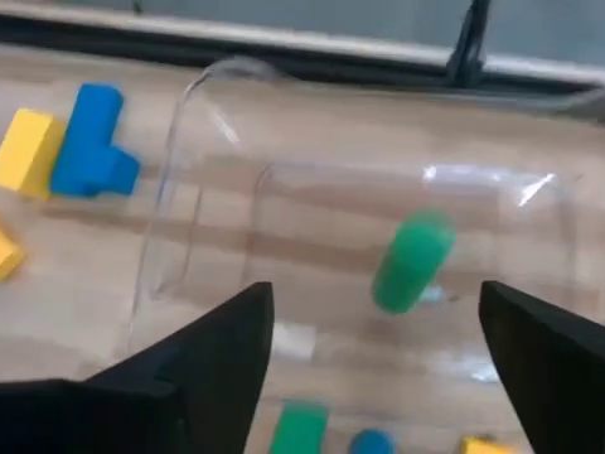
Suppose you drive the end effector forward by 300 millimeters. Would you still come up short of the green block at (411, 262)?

no

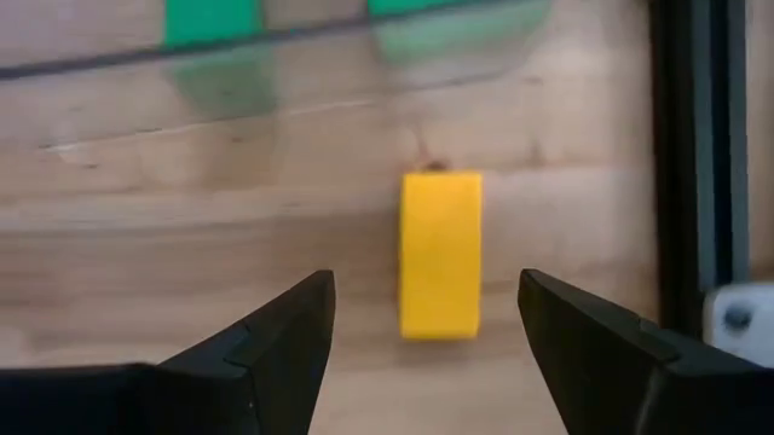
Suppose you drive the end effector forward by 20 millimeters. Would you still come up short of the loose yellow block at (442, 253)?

yes

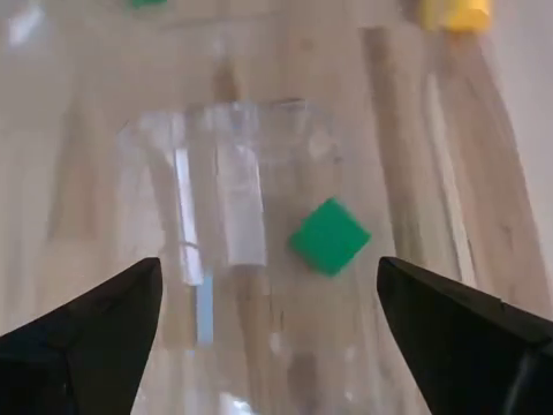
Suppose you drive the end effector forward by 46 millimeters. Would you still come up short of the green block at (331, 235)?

yes

